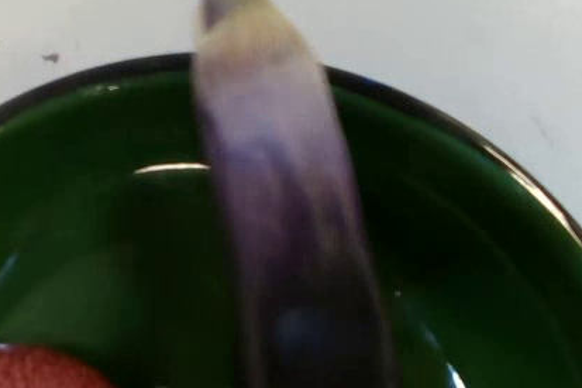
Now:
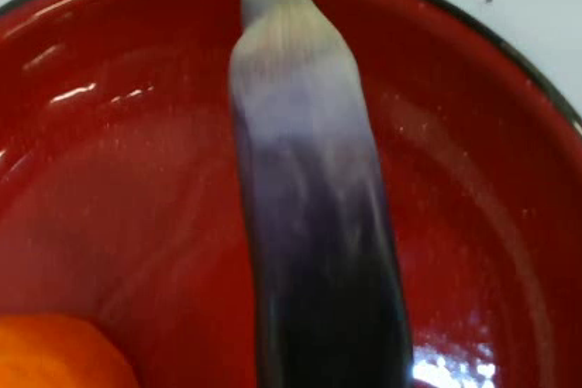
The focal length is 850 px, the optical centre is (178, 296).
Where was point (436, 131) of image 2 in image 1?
out of view
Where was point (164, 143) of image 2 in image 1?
out of view
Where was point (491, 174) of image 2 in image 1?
out of view
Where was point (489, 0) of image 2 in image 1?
out of view
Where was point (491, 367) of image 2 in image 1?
out of view
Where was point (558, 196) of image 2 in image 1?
out of view
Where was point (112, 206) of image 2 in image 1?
out of view
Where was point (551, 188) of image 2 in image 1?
out of view
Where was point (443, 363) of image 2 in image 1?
out of view
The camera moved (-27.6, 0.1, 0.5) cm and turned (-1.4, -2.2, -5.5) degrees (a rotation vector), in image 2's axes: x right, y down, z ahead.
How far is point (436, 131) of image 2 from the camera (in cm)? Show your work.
Match in image 1: out of view, so can't triangulate
Depth by eye ~ 26.4 cm
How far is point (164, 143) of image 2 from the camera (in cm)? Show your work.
Match in image 1: out of view, so can't triangulate
Depth by eye ~ 28.0 cm
